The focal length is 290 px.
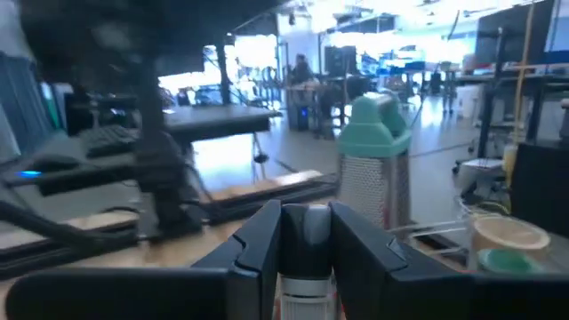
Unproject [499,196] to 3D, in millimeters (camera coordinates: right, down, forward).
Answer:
(1808, 286, 2383)

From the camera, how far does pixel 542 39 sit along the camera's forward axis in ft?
6.742

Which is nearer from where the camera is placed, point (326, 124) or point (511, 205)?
point (511, 205)

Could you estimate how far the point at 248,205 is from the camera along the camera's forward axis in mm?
607

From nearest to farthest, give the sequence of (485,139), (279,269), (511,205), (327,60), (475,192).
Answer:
(279,269), (511,205), (475,192), (485,139), (327,60)

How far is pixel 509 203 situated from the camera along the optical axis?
2098 millimetres

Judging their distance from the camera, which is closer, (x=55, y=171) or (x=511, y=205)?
(x=55, y=171)

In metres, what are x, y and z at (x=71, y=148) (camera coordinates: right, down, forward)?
(-0.673, -0.041, 0.915)

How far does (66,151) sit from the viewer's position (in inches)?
33.95

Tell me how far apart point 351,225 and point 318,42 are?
16.525 ft

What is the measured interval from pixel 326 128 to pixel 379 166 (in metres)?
4.431

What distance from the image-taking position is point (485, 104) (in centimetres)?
298.9

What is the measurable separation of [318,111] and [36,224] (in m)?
4.443

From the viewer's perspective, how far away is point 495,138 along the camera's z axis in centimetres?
331.6

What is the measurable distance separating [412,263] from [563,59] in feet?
9.619

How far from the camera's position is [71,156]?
2.710 feet

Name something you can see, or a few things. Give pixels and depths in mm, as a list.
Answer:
- pale-capped jar (307,227): 94 mm

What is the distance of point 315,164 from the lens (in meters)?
3.517
